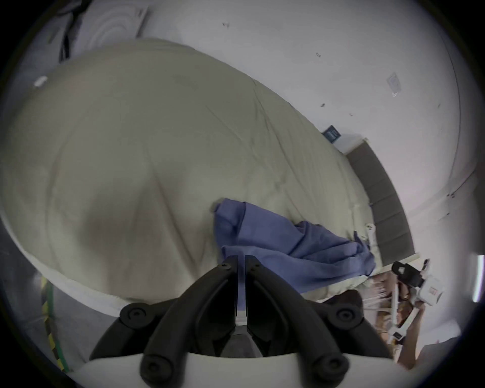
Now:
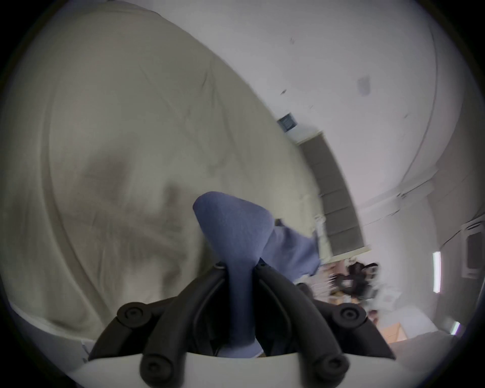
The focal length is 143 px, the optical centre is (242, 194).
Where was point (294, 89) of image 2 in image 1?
[331, 101]
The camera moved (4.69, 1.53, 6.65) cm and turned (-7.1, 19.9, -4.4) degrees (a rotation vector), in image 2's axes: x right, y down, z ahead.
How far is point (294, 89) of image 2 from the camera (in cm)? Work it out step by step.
Match in image 1: (331, 101)
Lens distortion: too large to triangulate
Depth by eye: about 90.9 cm
